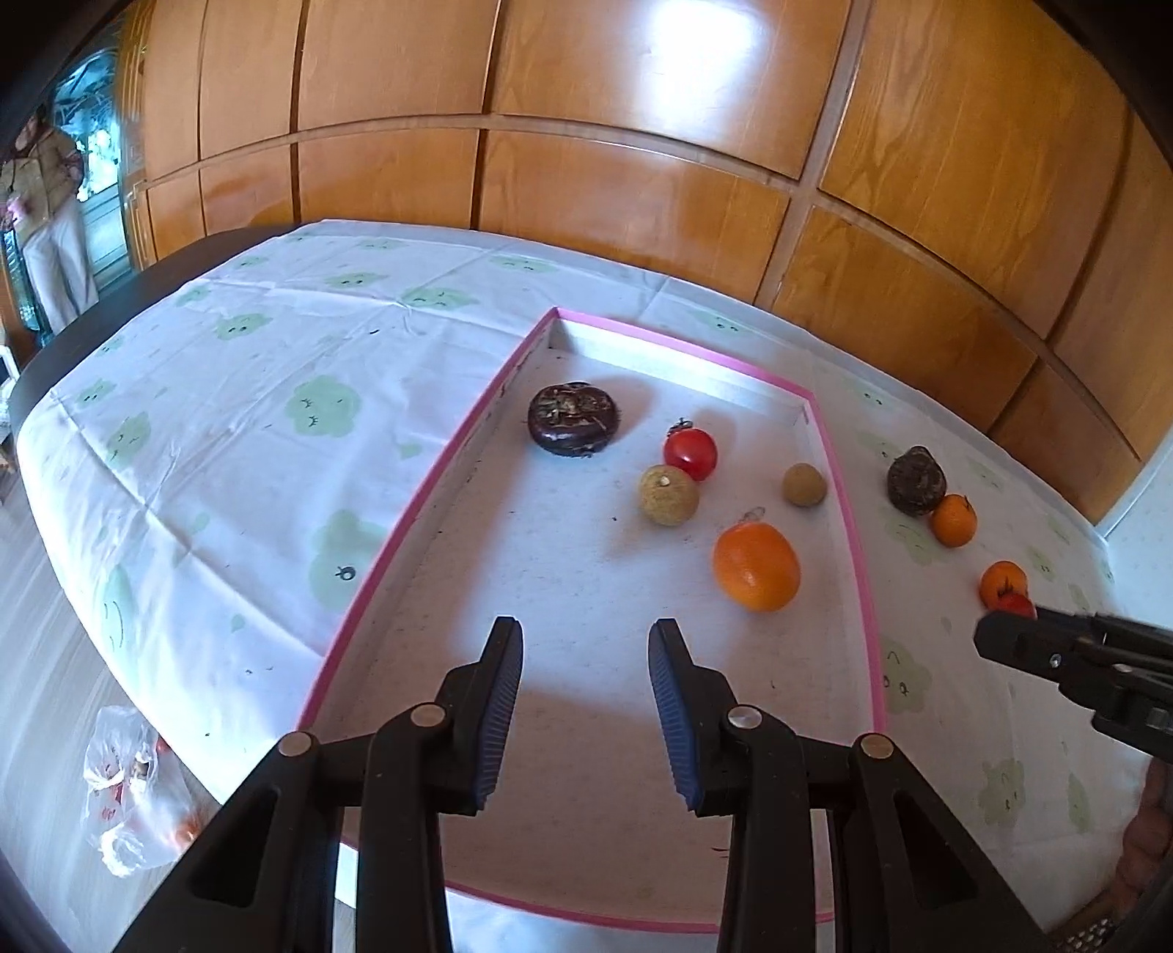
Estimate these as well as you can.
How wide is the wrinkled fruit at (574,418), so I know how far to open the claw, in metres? 0.045 metres wide.
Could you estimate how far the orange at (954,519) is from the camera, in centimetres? The orange at (954,519) sits about 24.4 centimetres away.
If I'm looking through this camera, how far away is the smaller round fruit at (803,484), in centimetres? 22.7 centimetres.
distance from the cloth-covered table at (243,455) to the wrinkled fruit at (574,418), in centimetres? ~18.5 centimetres
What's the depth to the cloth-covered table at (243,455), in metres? Approximately 0.197 metres.
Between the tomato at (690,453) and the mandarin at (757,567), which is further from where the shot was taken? I think the tomato.
